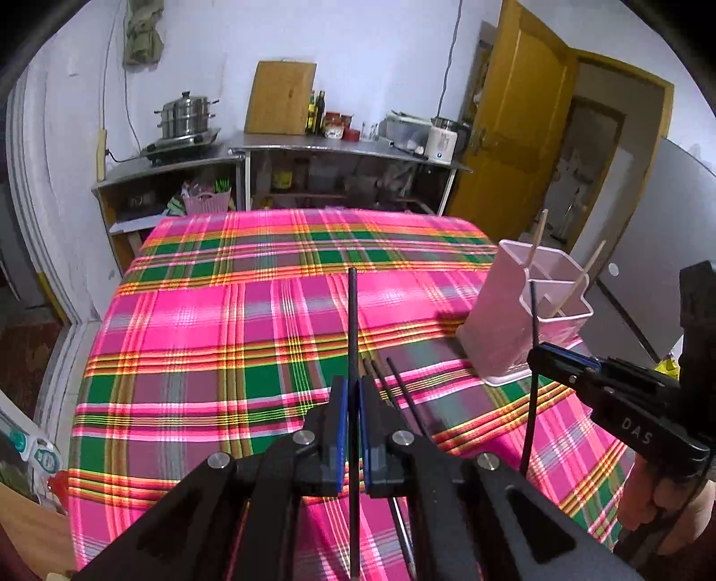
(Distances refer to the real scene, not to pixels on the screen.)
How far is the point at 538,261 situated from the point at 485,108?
137.1 centimetres

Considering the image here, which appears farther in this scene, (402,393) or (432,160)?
(432,160)

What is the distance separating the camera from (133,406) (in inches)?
7.70

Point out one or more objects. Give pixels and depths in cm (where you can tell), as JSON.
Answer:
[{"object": "yellow door", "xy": [515, 148], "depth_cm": 126.5}, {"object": "plaid tablecloth", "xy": [202, 331], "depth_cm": 28.0}, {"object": "black chopstick", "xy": [352, 322]}, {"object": "steel counter", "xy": [313, 148], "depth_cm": 99.7}]

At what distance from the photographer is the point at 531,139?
123.5cm

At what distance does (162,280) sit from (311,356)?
0.26 meters

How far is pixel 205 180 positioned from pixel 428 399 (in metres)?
1.22

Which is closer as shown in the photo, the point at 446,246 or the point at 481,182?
the point at 446,246

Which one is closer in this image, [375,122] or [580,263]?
[375,122]

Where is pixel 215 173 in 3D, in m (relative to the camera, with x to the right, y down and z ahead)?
(-0.607, -0.605, 0.971)

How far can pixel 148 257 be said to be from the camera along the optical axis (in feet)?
1.18

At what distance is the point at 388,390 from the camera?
0.876 ft

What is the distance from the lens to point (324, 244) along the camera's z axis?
45.4 cm

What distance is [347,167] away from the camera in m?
1.41

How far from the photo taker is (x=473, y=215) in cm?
156.4

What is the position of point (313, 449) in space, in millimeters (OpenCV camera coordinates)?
(-13, 42, 76)

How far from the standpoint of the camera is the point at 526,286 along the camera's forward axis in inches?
10.03

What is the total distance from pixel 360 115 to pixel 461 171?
664 mm
